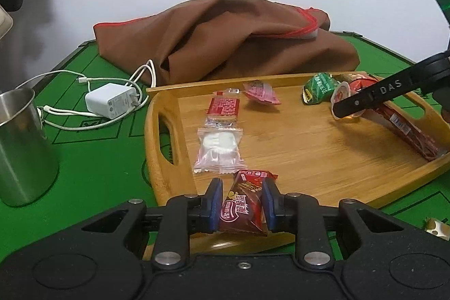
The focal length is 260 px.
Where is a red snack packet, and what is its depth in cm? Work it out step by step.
Pixel: (259, 91)
Endpoints: (244, 86), (276, 96)
Size in pixels = sqrt((276 - 244)^2 + (96 - 86)^2) = 34 px
Physical size ≈ 4.3 cm
Depth = focal length * physical size / size in pixels = 260 * 4.3 / 34 = 32.9 cm
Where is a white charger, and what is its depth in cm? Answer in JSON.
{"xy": [109, 101], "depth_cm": 29.7}
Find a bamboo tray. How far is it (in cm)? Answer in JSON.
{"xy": [320, 156], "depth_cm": 24.9}
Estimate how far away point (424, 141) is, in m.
0.25
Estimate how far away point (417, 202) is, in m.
0.20
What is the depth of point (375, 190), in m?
0.18
